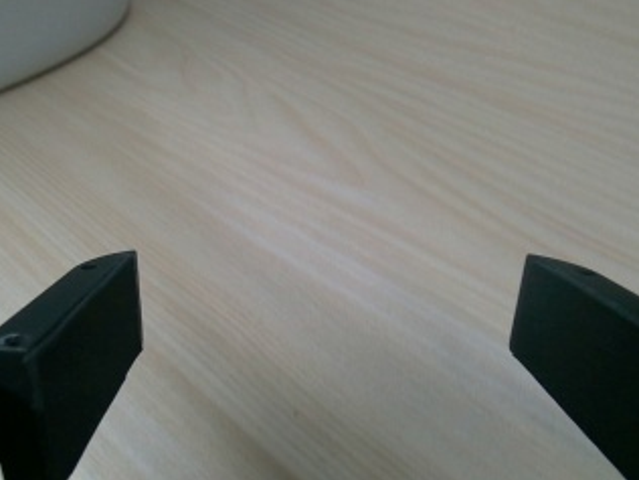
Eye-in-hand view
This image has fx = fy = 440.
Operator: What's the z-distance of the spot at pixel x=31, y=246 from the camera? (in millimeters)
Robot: Around 160 millimeters.
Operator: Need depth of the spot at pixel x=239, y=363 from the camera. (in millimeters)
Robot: Close to 144 millimeters.
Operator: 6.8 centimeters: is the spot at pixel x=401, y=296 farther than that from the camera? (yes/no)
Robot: yes
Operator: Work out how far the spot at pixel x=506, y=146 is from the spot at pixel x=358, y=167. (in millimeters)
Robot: The distance is about 70 millimeters.
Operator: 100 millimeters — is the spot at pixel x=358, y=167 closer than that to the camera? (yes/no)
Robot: no
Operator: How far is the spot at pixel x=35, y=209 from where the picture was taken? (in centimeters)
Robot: About 16.8 centimeters from the camera.
